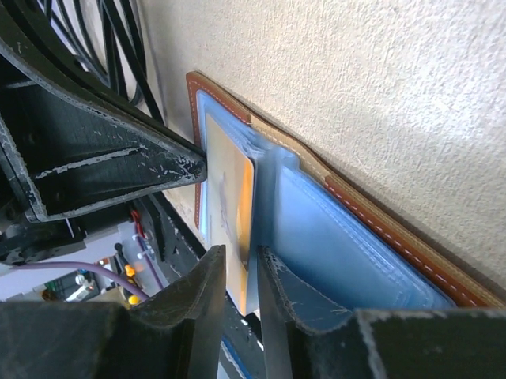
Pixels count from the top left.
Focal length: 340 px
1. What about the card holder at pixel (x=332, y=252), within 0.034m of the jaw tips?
No
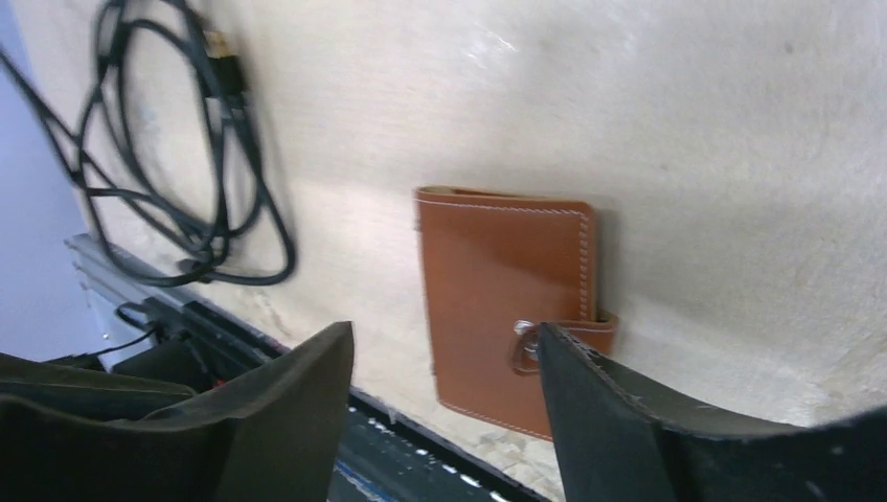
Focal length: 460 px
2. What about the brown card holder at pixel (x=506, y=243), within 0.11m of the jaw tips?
Yes
